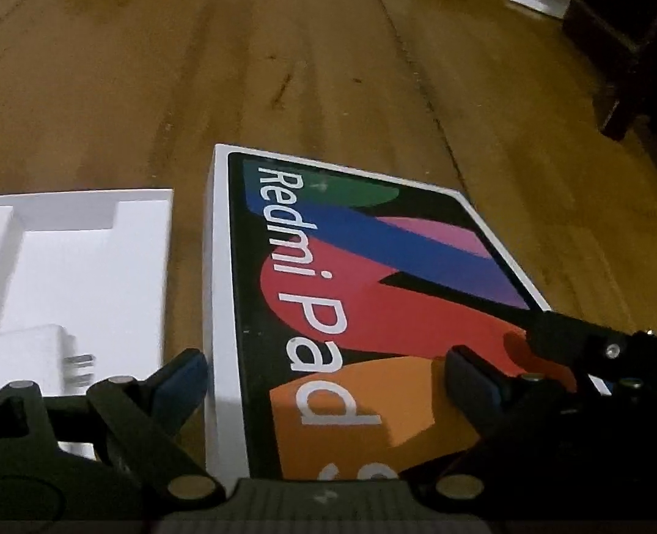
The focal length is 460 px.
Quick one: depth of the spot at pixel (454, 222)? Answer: 25.6 centimetres
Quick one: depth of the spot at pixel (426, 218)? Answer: 25.1 centimetres
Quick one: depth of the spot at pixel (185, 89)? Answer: 41.8 centimetres
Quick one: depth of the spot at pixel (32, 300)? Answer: 25.7 centimetres
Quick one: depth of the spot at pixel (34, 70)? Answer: 40.9 centimetres
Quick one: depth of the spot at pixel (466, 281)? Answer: 21.2 centimetres
